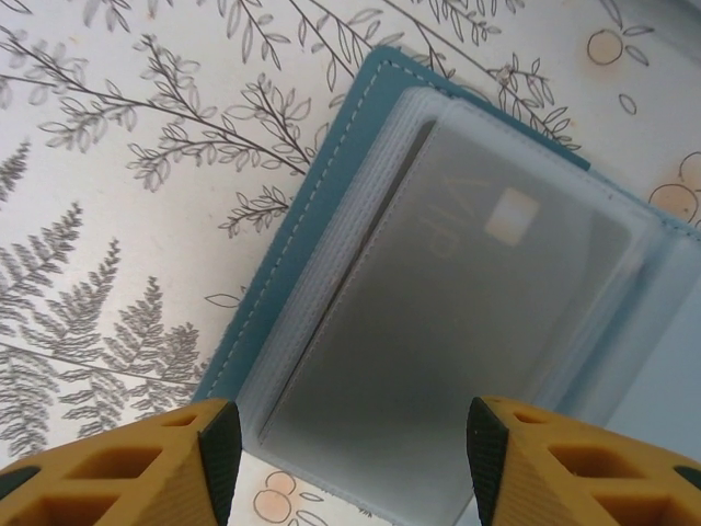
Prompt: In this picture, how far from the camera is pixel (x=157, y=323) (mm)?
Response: The camera depth at pixel (x=157, y=323) is 111 mm.

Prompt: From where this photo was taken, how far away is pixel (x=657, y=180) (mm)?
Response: The camera depth at pixel (x=657, y=180) is 108 mm.

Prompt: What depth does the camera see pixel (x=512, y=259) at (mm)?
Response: In this image, the depth of pixel (x=512, y=259) is roughly 98 mm.

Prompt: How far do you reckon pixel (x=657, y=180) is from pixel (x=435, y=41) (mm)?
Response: The distance from pixel (x=657, y=180) to pixel (x=435, y=41) is 66 mm.

